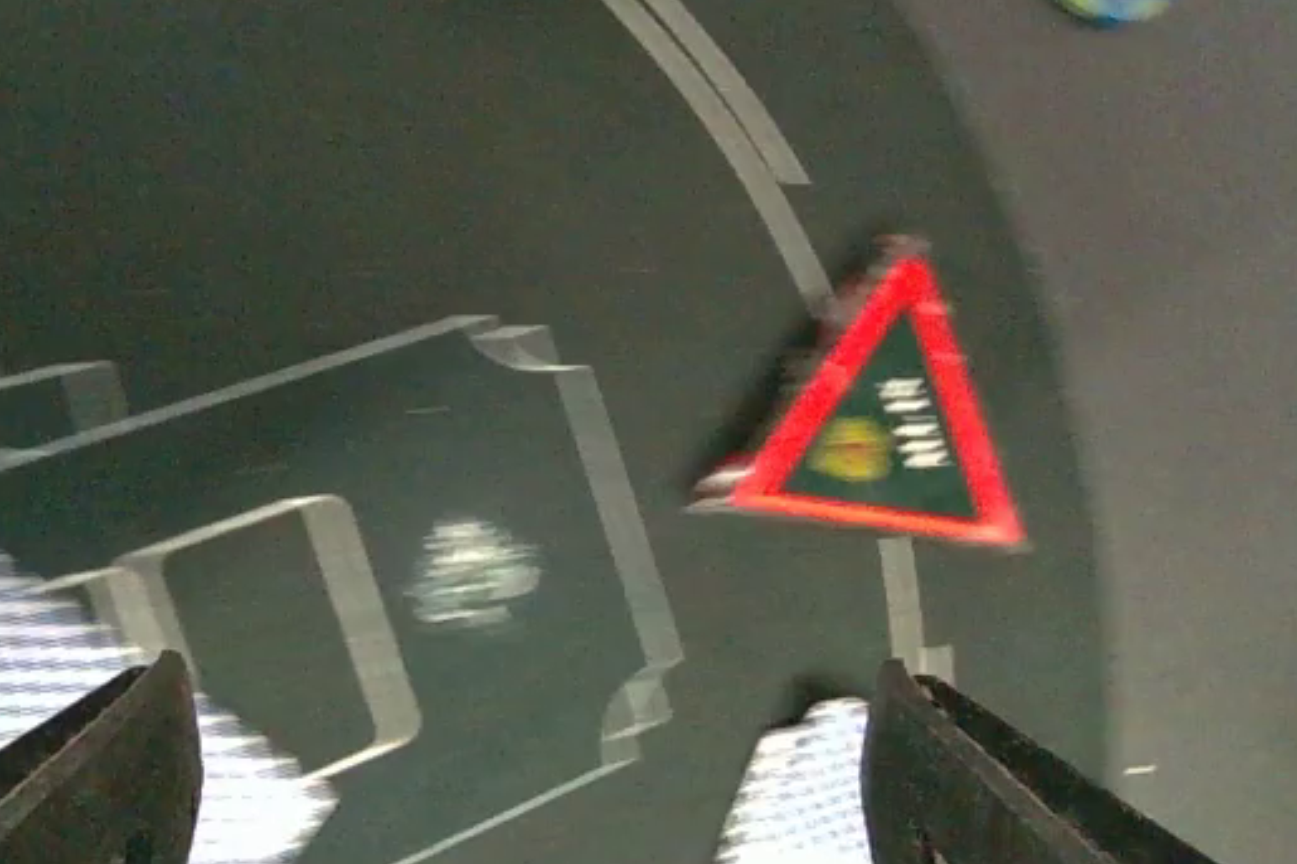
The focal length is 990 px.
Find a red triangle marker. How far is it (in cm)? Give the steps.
Position in the image: (880, 444)
Edges: (858, 524), (896, 239)
Apparent size = √((896 − 858)² + (524 − 239)²) = 288 px
True size ≈ 5.9 cm
Distance from the camera = focal length × true size ÷ apparent size = 990 × 5.9 ÷ 288 = 20.3 cm
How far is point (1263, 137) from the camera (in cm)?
23.6
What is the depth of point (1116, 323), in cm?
22.0
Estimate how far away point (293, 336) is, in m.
0.169
